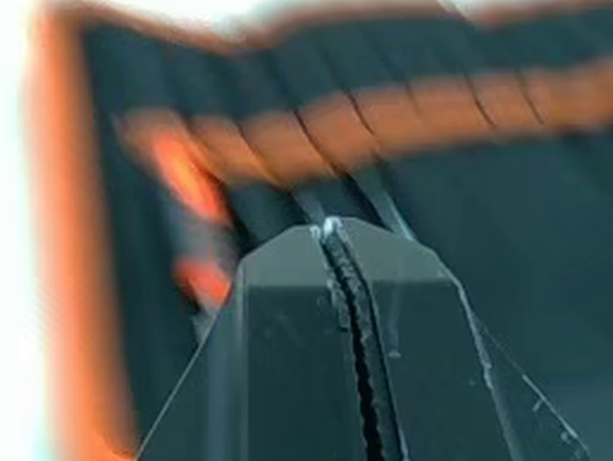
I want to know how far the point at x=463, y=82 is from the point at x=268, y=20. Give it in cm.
6.2
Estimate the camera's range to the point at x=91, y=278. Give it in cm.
20.1
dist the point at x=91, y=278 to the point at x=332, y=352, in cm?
13.9
